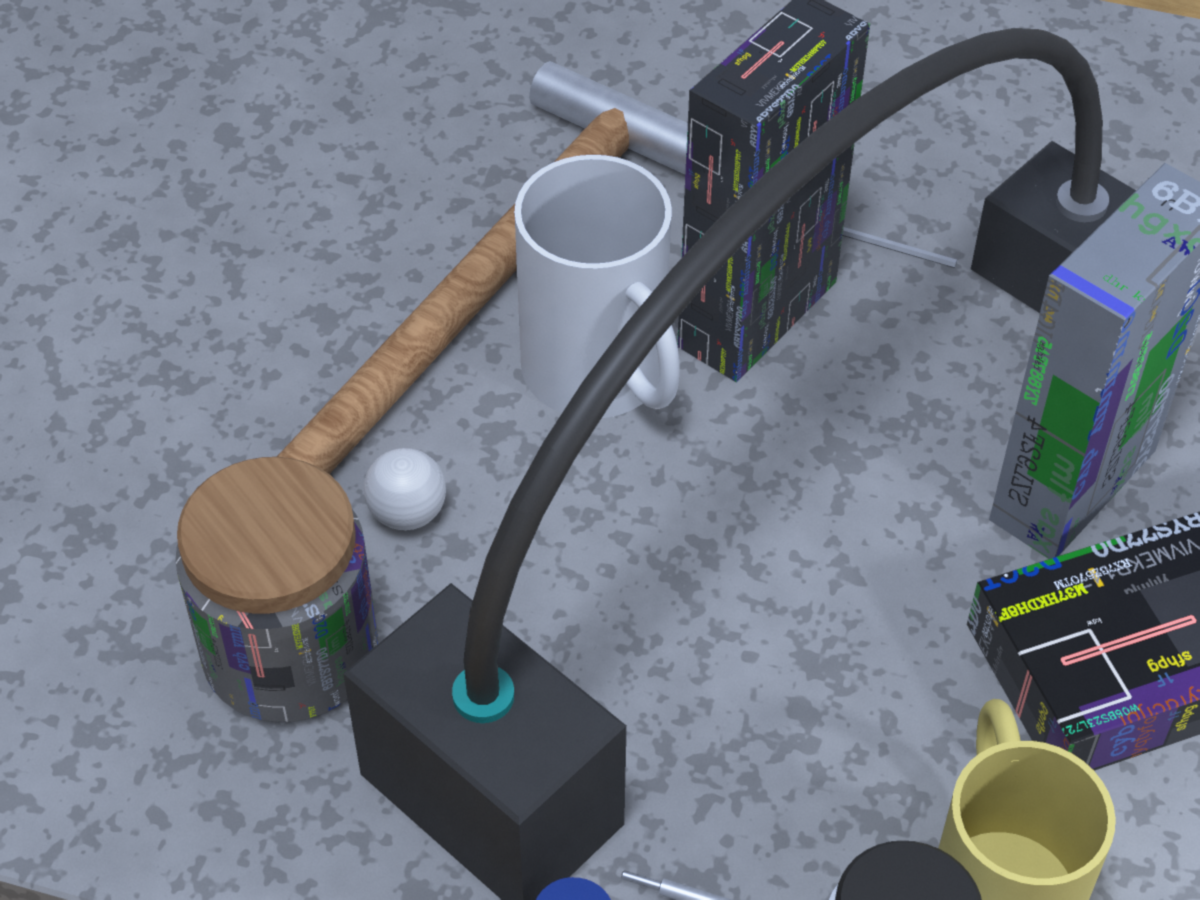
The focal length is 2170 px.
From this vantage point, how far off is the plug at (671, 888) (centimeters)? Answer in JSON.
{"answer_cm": 93.5}

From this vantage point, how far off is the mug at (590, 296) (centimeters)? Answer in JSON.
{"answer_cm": 103.0}

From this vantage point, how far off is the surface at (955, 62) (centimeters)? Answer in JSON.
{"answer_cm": 92.7}

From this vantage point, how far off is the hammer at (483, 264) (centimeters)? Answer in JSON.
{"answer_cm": 113.4}

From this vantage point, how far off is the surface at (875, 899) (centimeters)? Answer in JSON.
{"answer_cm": 83.1}

